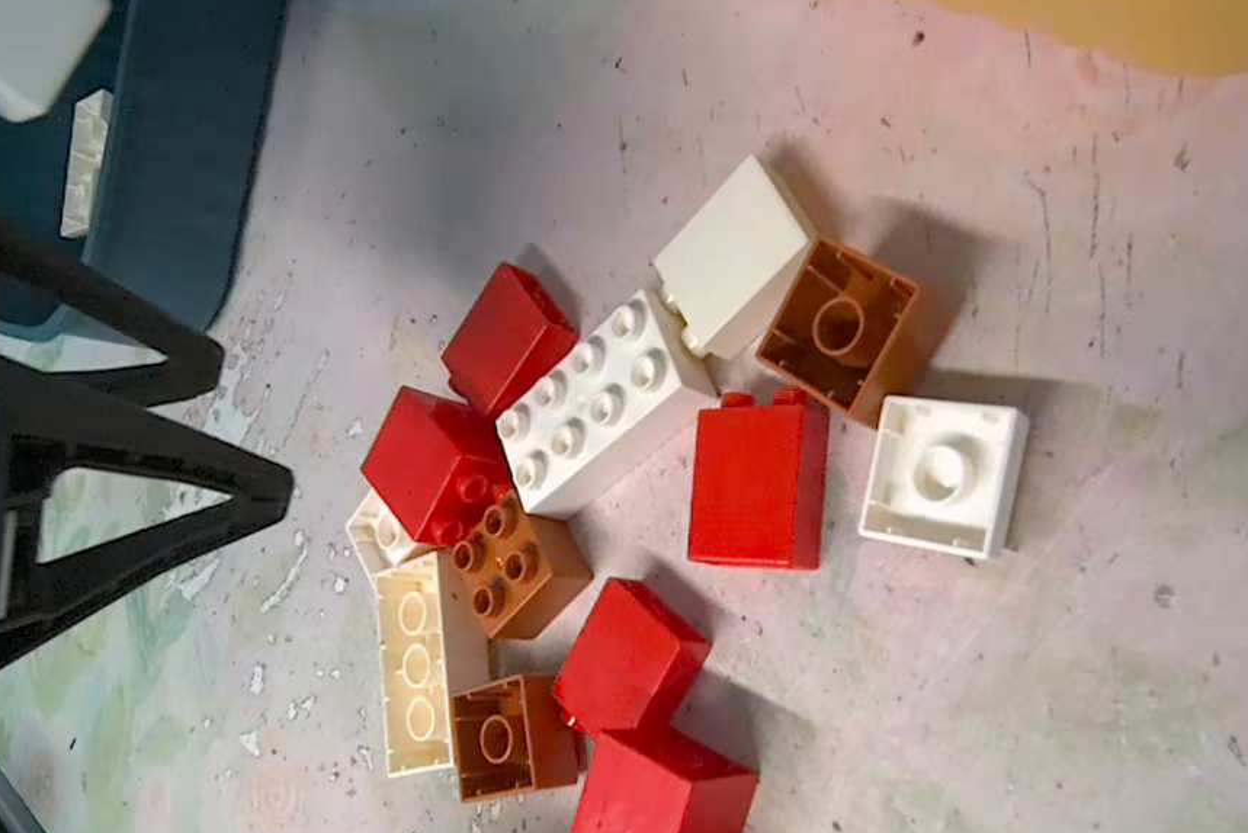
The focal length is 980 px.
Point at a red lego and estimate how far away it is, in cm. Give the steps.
Location: (762, 445)
Edge pixels: (694, 473), (824, 481)
Apparent span = √((824 - 694)² + (481 - 473)²) = 130 px
True span ≈ 3.4 cm
Distance = focal length · true span / apparent span = 980 · 3.4 / 130 = 25.6 cm
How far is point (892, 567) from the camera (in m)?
0.245
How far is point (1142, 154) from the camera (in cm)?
21.7
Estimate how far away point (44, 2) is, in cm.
18.3
